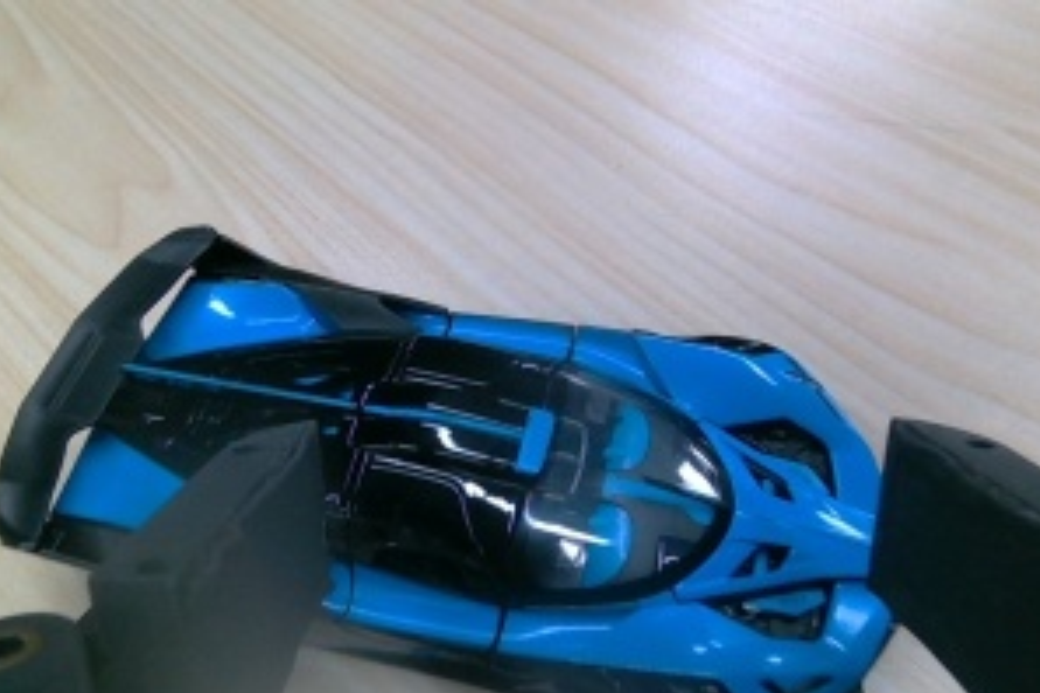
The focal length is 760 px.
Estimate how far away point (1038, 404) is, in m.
0.155
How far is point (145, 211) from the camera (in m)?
0.201
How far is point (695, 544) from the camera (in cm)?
12.1
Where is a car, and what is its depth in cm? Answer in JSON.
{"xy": [600, 484], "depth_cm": 12.5}
